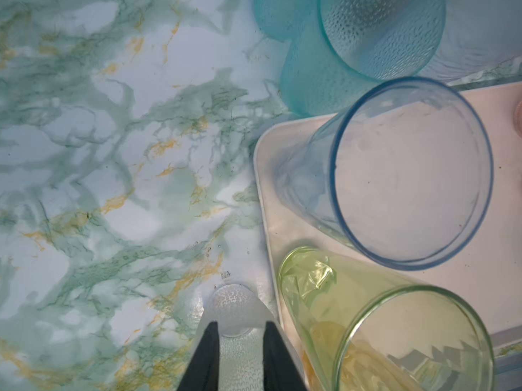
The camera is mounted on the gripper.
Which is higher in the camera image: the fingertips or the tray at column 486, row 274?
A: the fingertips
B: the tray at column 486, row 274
B
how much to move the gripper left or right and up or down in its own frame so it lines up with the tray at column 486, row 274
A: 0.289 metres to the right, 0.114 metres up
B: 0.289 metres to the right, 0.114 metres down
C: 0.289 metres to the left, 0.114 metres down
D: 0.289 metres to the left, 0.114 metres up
B
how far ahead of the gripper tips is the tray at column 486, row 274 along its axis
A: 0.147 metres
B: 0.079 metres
A
